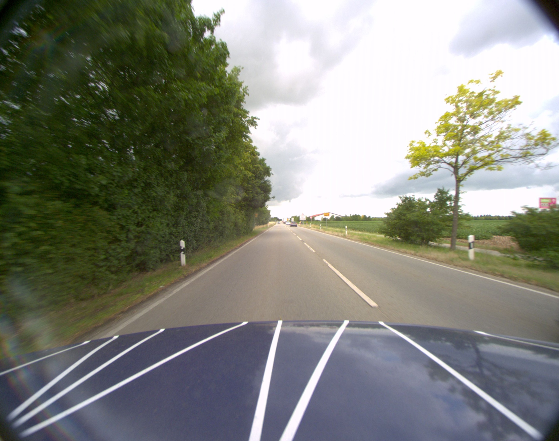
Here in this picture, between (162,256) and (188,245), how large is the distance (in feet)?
5.68

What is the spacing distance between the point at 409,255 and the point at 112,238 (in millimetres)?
10898

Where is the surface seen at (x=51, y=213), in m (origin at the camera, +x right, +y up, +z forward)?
(-4.11, 0.17, 3.53)

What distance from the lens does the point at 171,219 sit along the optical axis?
7.25 m

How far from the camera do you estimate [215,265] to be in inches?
309

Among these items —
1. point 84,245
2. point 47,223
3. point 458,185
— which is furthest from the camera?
point 458,185

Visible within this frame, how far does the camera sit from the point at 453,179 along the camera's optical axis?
876 cm

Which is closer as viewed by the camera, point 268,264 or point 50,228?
point 50,228

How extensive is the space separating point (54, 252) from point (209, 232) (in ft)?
24.7

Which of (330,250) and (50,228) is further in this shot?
(330,250)

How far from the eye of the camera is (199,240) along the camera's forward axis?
9.48 meters

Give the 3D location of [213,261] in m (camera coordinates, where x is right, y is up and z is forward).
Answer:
(-2.82, -1.65, 8.25)

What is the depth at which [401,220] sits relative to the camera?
12.5m

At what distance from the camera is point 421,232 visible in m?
10.7

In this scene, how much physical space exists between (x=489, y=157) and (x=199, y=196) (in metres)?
11.7

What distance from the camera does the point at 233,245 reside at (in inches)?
546

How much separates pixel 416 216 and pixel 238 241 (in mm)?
12593

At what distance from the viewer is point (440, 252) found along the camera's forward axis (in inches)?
384

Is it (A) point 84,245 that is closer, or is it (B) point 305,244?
(A) point 84,245

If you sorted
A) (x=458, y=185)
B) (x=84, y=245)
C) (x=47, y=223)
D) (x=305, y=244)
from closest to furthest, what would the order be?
1. (x=47, y=223)
2. (x=84, y=245)
3. (x=458, y=185)
4. (x=305, y=244)

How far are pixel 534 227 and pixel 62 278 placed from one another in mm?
11765

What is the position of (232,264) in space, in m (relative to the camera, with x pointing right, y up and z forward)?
(-1.93, -1.67, 7.95)

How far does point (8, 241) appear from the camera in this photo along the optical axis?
9.32 ft
